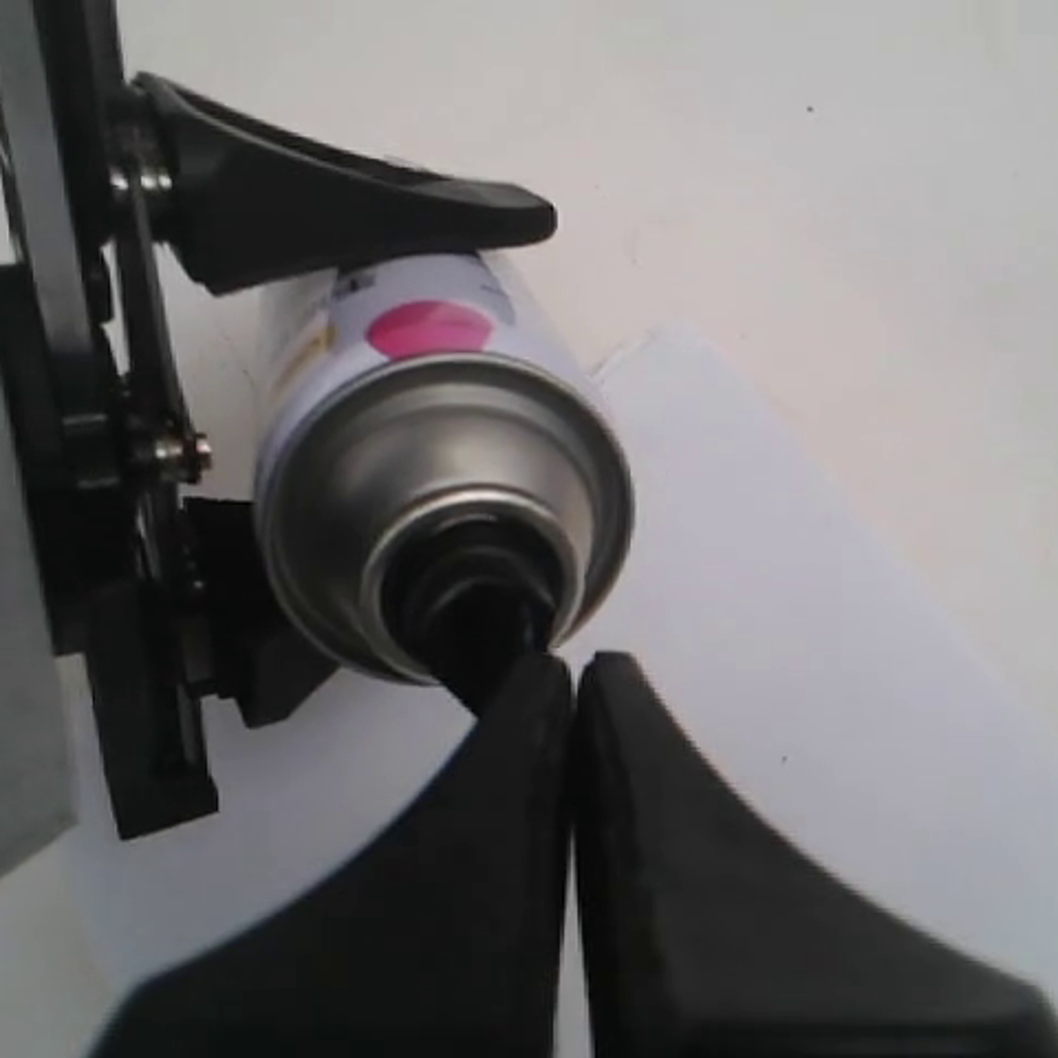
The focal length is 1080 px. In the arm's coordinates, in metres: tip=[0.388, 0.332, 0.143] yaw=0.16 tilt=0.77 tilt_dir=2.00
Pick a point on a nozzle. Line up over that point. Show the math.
Nozzle: pixel (477, 602)
Where the gripper would land: (710, 863)
Error right in the image ≈ -0.015 m
Error up in the image ≈ 0.025 m
Image right, in the arm's axes = (cos(yaw), sin(yaw)) = (cos(0.16), sin(0.16)) = (0.987, 0.159)
Image up, in the arm's axes = (-sin(yaw), cos(yaw)) = (-0.159, 0.987)
Move = error right · image right + error up · image up = -0.015 · (0.987, 0.159) + 0.025 · (-0.159, 0.987) = (-0.019, 0.022) m
Target = tip + move = (0.388, 0.332) + (-0.019, 0.022) = (0.369, 0.354) m
Length of the move = √((-0.019)² + 0.022²) = 0.029 m
Already lined up (within 0.02 m)? 0.029 ≥ 0.02, so no
